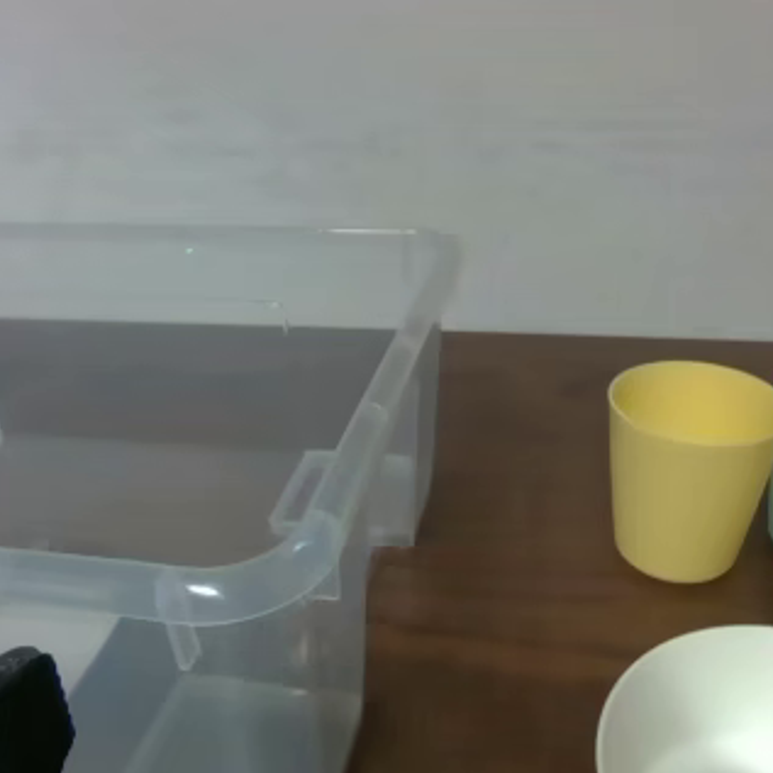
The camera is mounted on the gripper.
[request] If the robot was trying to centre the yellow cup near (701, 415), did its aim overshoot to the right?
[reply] no
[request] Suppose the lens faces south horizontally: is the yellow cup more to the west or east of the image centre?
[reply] west
